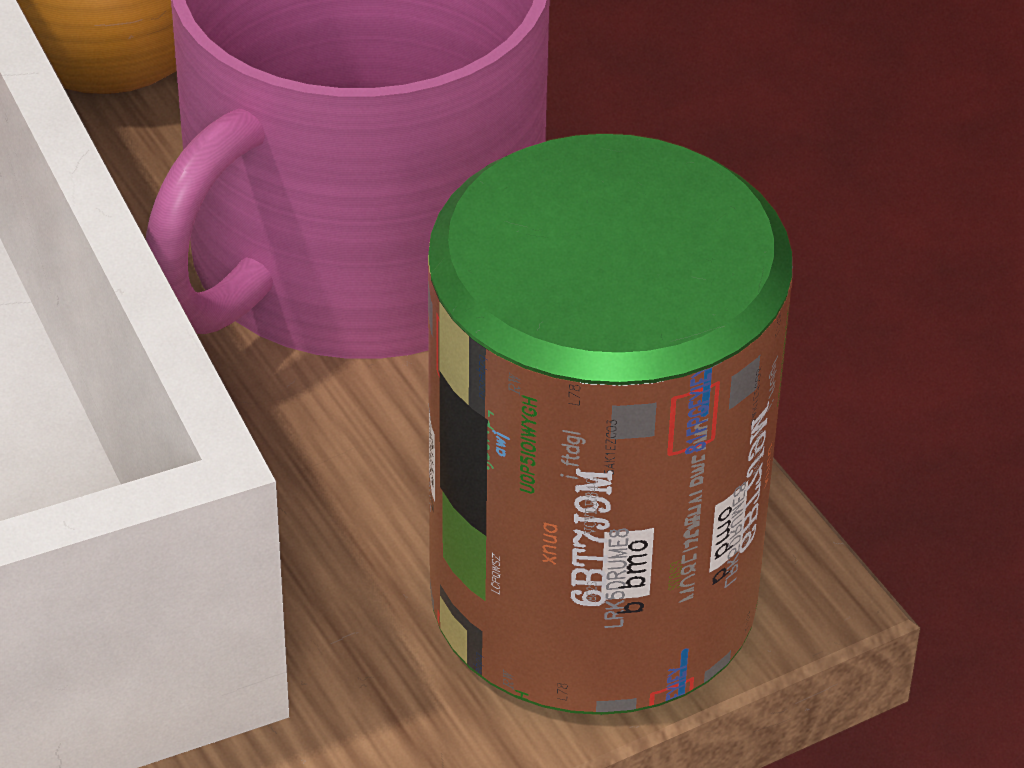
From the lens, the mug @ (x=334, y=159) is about 710 millimetres away.
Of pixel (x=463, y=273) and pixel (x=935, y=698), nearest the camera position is pixel (x=463, y=273).
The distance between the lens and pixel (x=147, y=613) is 632 millimetres.
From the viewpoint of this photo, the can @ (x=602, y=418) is 606 millimetres away.
